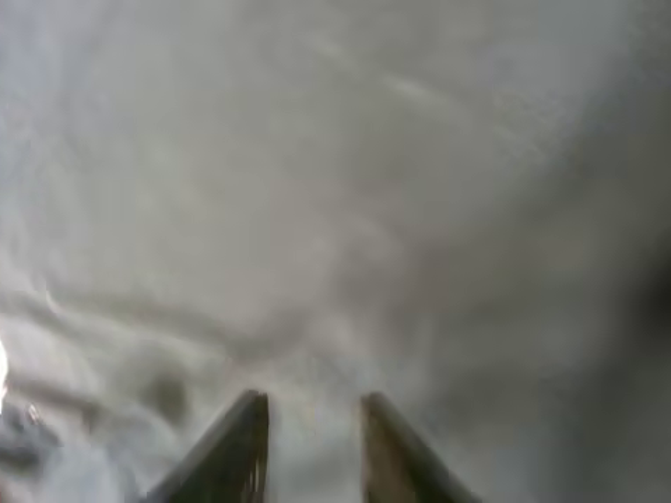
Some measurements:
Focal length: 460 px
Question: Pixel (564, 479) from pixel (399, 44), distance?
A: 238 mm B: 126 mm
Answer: B

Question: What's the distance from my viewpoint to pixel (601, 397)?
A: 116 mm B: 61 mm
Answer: A

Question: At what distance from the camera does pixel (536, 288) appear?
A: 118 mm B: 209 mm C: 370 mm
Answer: A

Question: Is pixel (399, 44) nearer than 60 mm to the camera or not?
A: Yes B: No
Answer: B

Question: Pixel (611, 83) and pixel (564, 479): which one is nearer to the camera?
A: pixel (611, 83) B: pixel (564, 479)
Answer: A

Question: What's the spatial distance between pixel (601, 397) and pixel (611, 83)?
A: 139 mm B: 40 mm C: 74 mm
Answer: C

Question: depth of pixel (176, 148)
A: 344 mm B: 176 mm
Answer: B

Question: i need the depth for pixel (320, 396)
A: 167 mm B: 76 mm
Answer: A

